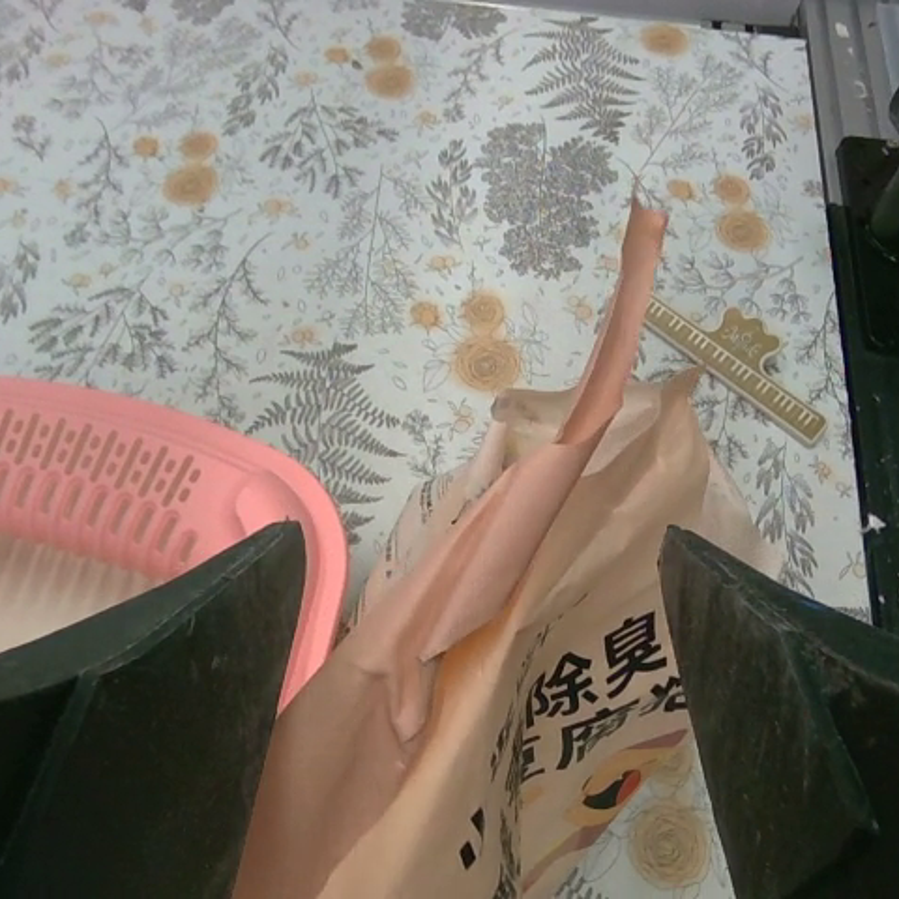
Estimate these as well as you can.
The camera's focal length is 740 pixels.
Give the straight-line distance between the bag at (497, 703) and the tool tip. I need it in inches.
about 1.2 inches
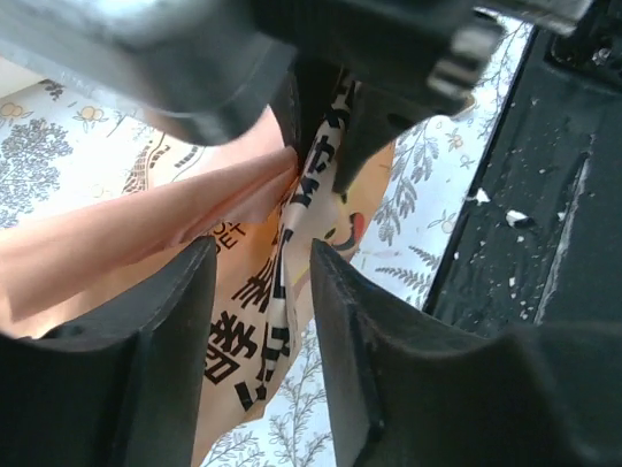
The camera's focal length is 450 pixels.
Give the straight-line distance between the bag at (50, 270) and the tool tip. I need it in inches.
about 2.6 inches
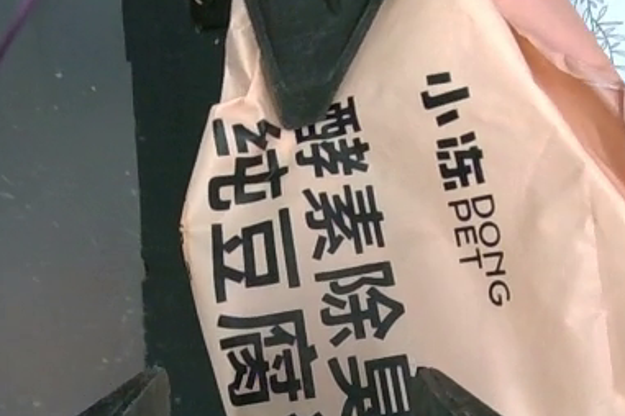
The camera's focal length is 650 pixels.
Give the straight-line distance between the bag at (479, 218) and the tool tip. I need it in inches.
about 3.0 inches
